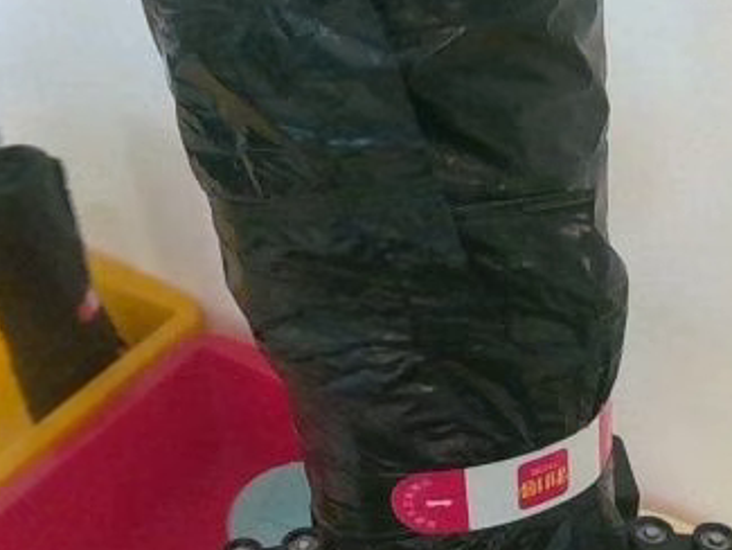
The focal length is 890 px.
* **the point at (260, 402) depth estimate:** 0.410 m.
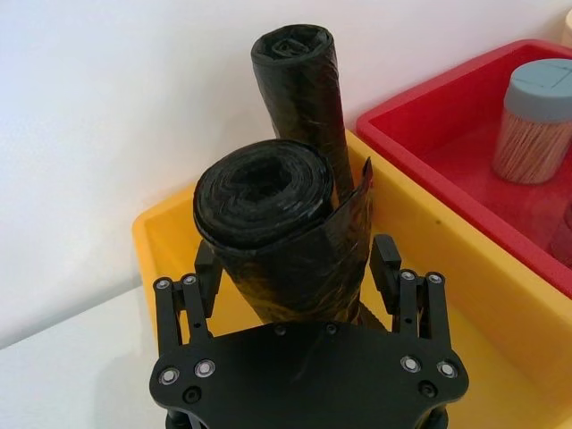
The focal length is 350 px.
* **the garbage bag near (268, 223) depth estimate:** 0.096 m.
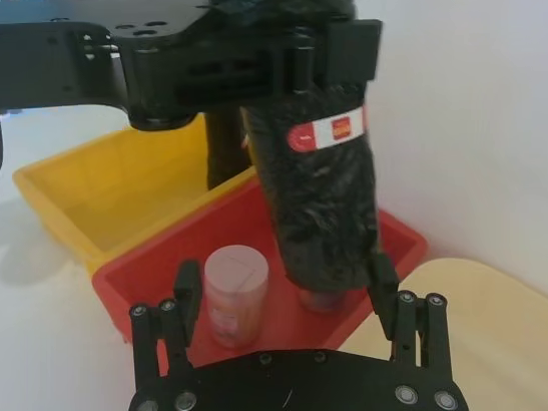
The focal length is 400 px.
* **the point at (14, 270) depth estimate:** 0.385 m.
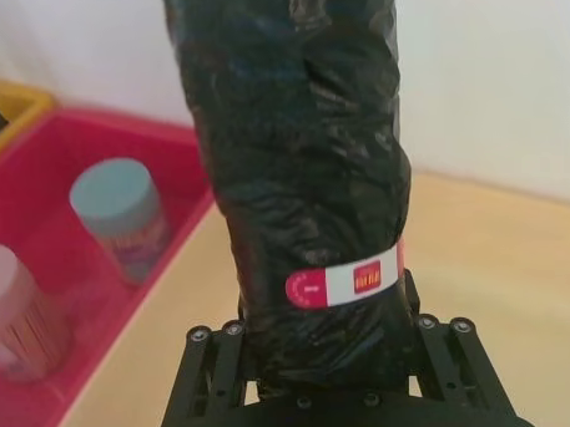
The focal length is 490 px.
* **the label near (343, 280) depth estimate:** 0.114 m.
